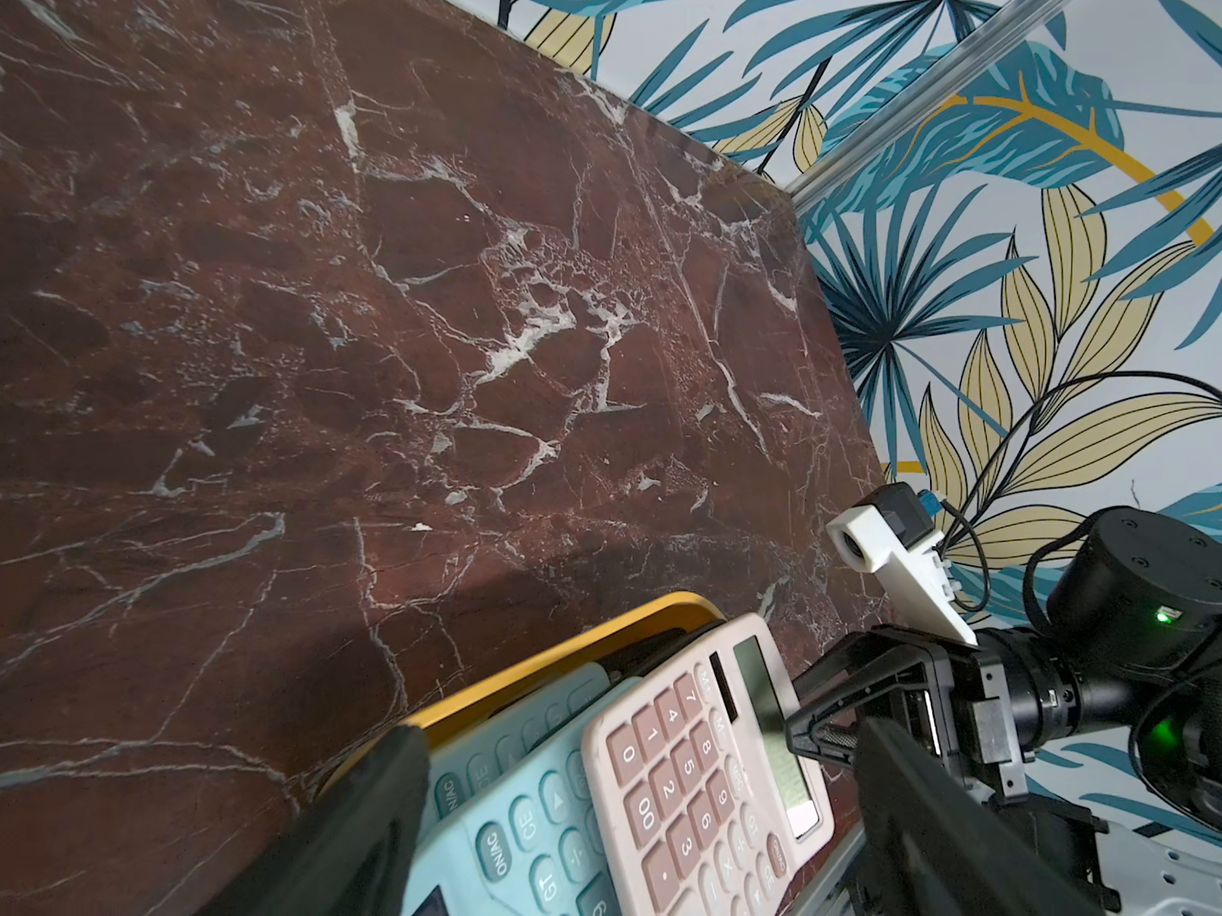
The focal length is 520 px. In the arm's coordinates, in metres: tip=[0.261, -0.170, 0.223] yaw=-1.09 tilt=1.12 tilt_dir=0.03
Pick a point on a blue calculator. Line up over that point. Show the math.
Blue calculator: at (514, 855)
Where the gripper would land: (325, 740)
Gap right in the image: about 0.050 m
Gap up in the image: about -0.035 m
Image right, in the arm's axes = (cos(yaw), sin(yaw)) = (cos(-1.09), sin(-1.09)) = (0.462, -0.887)
Image up, in the arm's axes = (-sin(yaw), cos(yaw)) = (0.887, 0.462)
Move = gap right * image right + gap up * image up = 0.050 * (0.462, -0.887) + (-0.035) * (0.887, 0.462) = (-0.008, -0.061) m
Target = tip + move = (0.261, -0.170) + (-0.008, -0.061) = (0.253, -0.231) m
Length of the move = sqrt((-0.008)^2 + (-0.061)^2) = 0.062 m
Lined up before the move (within 0.02 m)? 0.062 >= 0.02, so no
